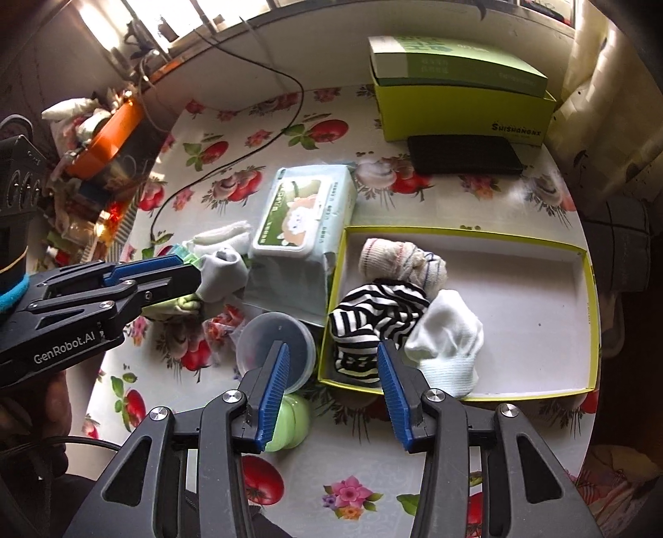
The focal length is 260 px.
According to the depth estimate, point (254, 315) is 27.2 cm from the camera.
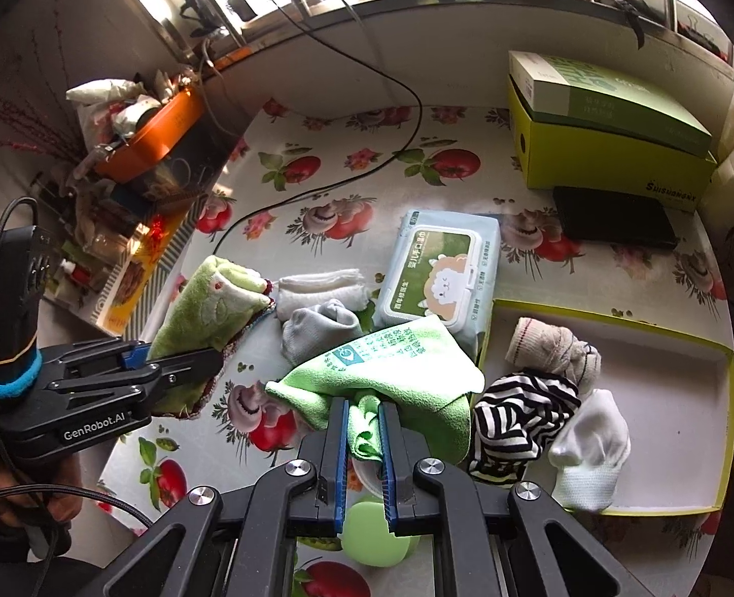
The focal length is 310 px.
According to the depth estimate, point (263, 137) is 49.9 cm from the camera.
